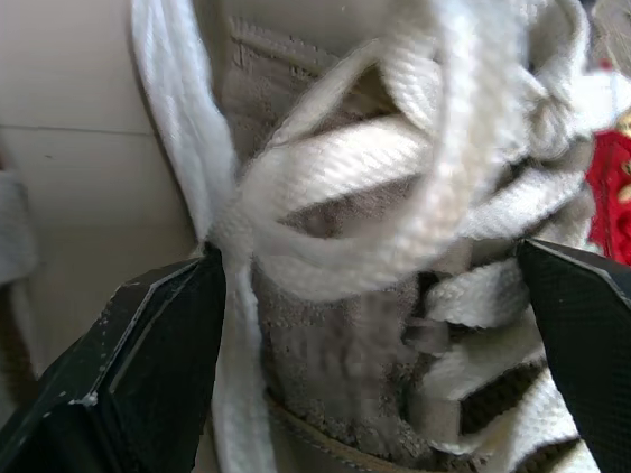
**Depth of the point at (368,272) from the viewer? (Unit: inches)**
3.0 in, roughly.

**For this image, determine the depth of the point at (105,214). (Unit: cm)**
I'd estimate 12.6 cm.

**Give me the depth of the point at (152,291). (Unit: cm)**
The depth is 7.2 cm.

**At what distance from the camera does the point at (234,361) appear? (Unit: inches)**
I'd estimate 4.0 in.

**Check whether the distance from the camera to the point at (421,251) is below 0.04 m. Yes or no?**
no

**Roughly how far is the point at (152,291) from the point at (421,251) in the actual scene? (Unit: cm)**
Close to 4.4 cm.

